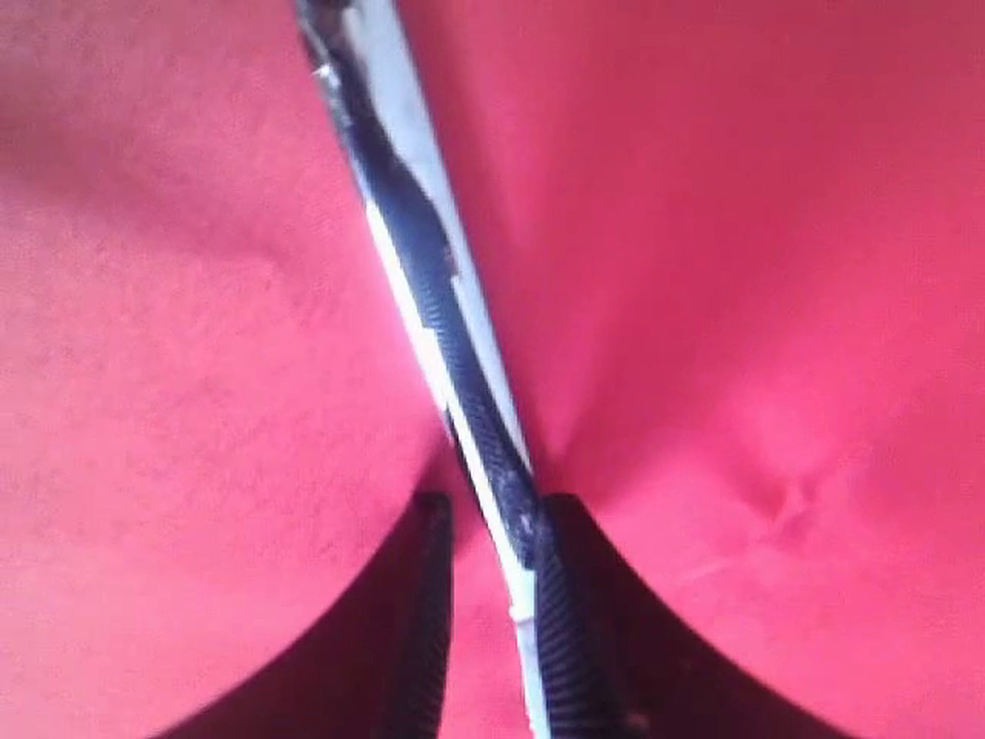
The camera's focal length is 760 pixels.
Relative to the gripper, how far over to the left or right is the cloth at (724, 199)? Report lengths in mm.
30 mm to the right
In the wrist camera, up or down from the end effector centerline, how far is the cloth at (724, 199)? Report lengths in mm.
56 mm up
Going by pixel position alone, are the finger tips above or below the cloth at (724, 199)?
below
